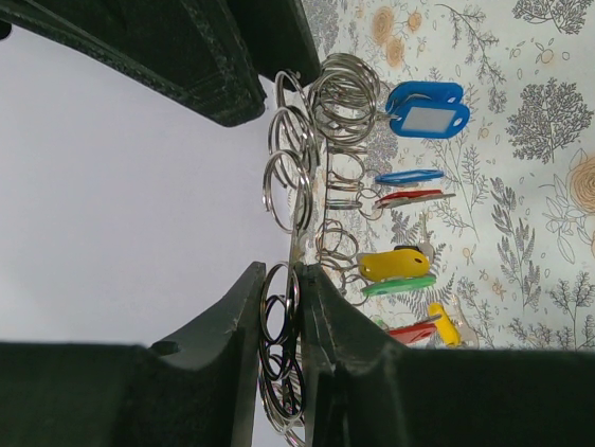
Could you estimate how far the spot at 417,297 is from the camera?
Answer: approximately 445 millimetres
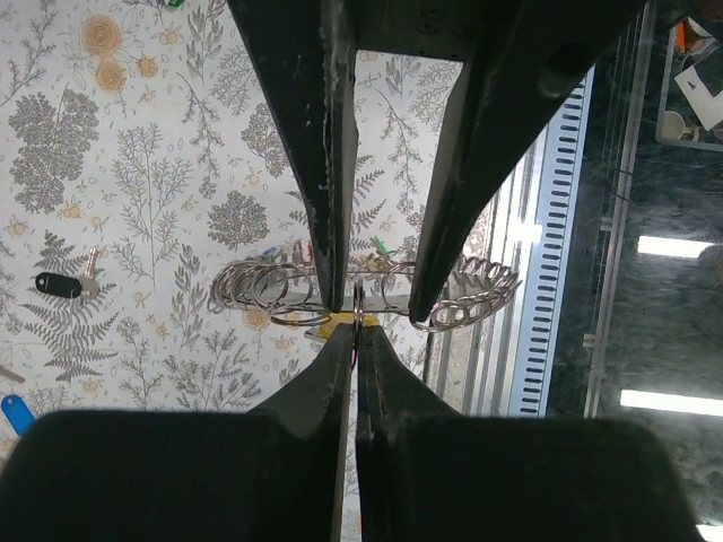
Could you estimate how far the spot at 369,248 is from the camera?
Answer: approximately 453 millimetres
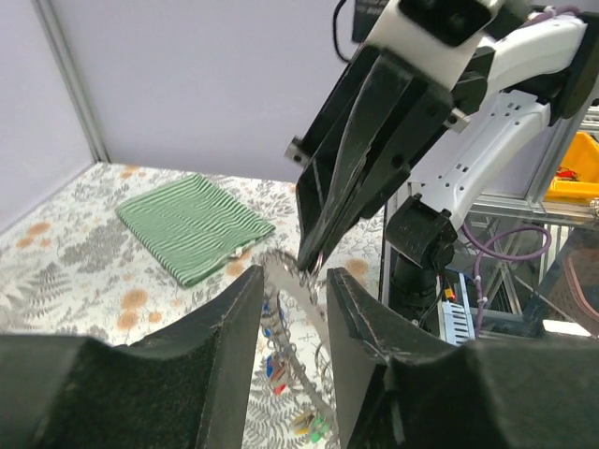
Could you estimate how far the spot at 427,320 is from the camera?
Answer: approximately 518 millimetres
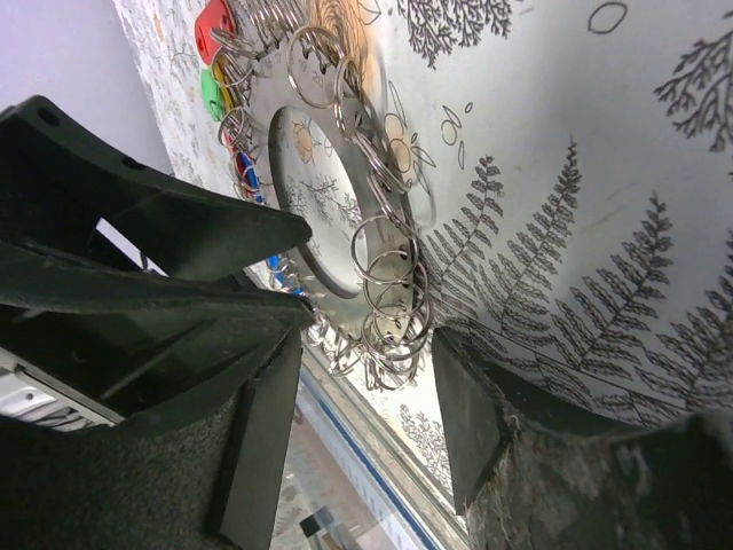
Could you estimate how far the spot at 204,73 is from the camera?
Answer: approximately 264 millimetres
